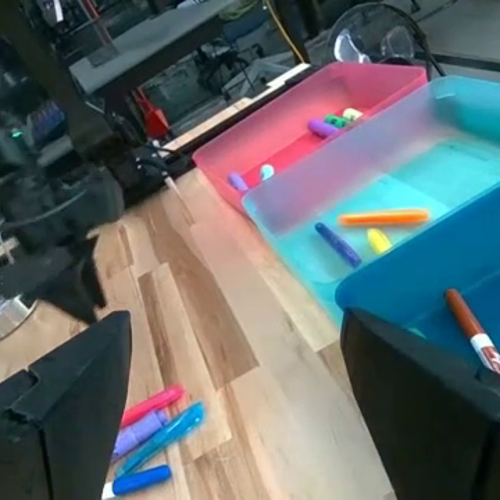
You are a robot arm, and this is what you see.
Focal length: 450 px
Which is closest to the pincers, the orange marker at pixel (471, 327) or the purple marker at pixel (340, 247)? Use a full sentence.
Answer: Of the orange marker at pixel (471, 327) and the purple marker at pixel (340, 247), the fingers are closer to the orange marker.
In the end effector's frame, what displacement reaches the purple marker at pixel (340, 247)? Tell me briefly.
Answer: You'd move 12.4 cm right, 9.6 cm down and 31.0 cm forward.
